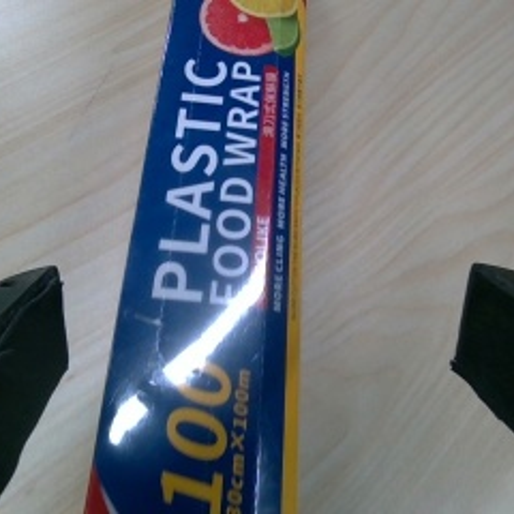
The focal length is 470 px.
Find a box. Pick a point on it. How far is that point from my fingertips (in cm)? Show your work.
Where the fingertips would meet: pixel (256, 288), depth ≈ 11.4 cm
Box: pixel (195, 455), depth ≈ 11.1 cm
Forward = object depth - fingertip depth = 11.1 - 11.4 = -0.3 cm
Right of the fingertips ≈ -1.5 cm
Down from the fingertips ≈ 4.0 cm
Straight-line distance = √(forward² + right² + down²) = √((-0.3)² + (-1.5)² + 4.0²) = 4.3 cm
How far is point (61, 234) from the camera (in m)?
0.181
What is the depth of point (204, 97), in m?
0.149
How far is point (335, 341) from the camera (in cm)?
18.4
